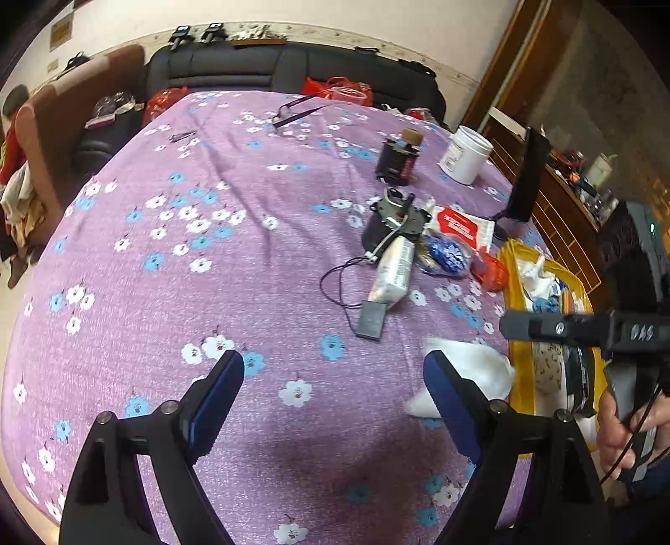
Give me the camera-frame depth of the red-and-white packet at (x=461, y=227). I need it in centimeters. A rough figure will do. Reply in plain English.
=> 32 cm.
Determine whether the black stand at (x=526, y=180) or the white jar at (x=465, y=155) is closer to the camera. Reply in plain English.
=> The black stand is closer to the camera.
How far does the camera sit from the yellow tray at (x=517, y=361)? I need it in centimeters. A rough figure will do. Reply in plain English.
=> About 23 cm from the camera.
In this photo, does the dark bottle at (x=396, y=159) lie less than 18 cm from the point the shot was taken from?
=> No
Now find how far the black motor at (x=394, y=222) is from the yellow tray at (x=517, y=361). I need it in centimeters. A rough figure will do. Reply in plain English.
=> About 21 cm, straight-line.
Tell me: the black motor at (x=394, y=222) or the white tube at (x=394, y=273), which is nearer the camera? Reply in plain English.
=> The white tube, it seems.
